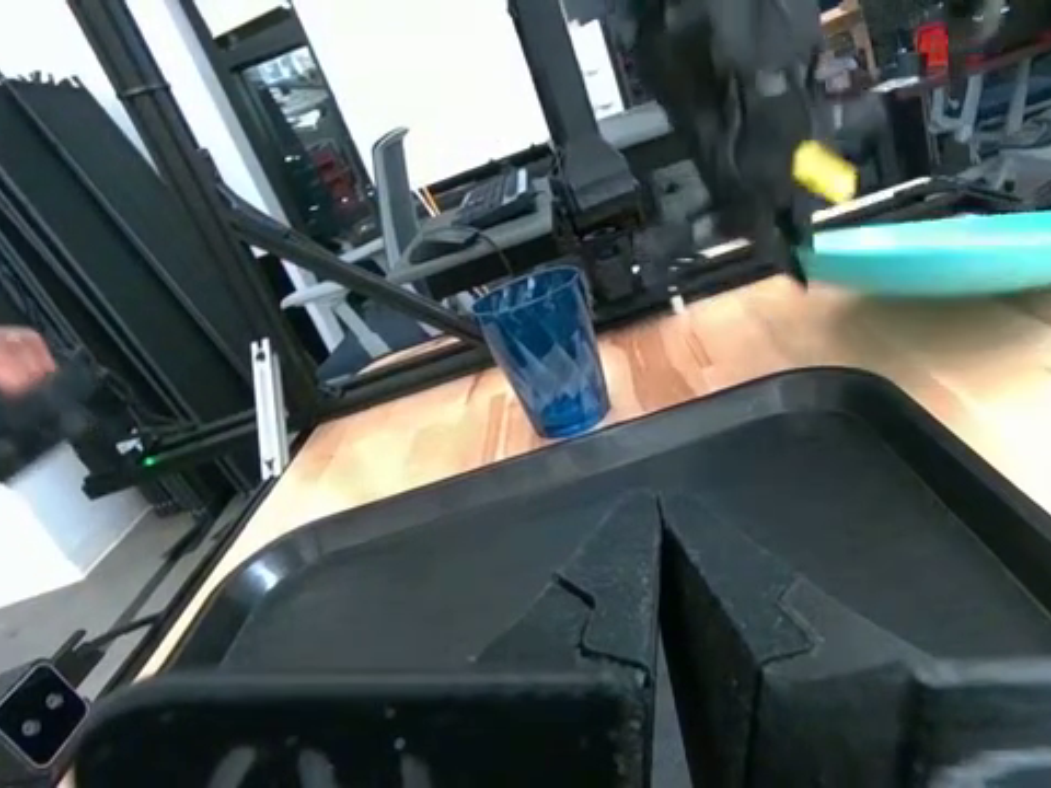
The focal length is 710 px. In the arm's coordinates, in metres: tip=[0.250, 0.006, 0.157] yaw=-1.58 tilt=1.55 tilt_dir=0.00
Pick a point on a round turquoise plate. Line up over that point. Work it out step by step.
Round turquoise plate: pixel (1006, 252)
Going straight down, the gripper lands: below the picture
Error right in the picture ≈ 0.214 m
Error up in the picture ≈ 0.321 m
Picture right, in the arm's axes = (cos(yaw), sin(yaw)) = (cos(-1.58), sin(-1.58)) = (-0.009, -1.000)
Picture up, in the arm's axes = (-sin(yaw), cos(yaw)) = (1.000, -0.009)
Move = error right × picture right + error up × picture up = 0.214 × (-0.009, -1.000) + 0.321 × (1.000, -0.009) = (0.319, -0.217) m
Goal = tip + move = (0.250, 0.006) + (0.319, -0.217) = (0.569, -0.211) m
Distance to move = √(0.319² + (-0.217)²) = 0.386 m
Lined up to begin with (within 0.02 m)? 0.386 ≥ 0.02, so no
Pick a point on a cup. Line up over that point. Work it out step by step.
Cup: pixel (533, 314)
Going straight down, the gripper lands: below the picture
Error right in the picture ≈ -0.069 m
Error up in the picture ≈ 0.367 m
Picture right, in the arm's axes = (cos(yaw), sin(yaw)) = (cos(-1.58), sin(-1.58)) = (-0.009, -1.000)
Picture up, in the arm's axes = (-sin(yaw), cos(yaw)) = (1.000, -0.009)
Move = error right × picture right + error up × picture up = -0.069 × (-0.009, -1.000) + 0.367 × (1.000, -0.009) = (0.368, 0.066) m
Goal = tip + move = (0.250, 0.006) + (0.368, 0.066) = (0.618, 0.072) m
Distance to move = √(0.368² + 0.066²) = 0.374 m
Lined up to begin with (within 0.02 m)? 0.374 ≥ 0.02, so no
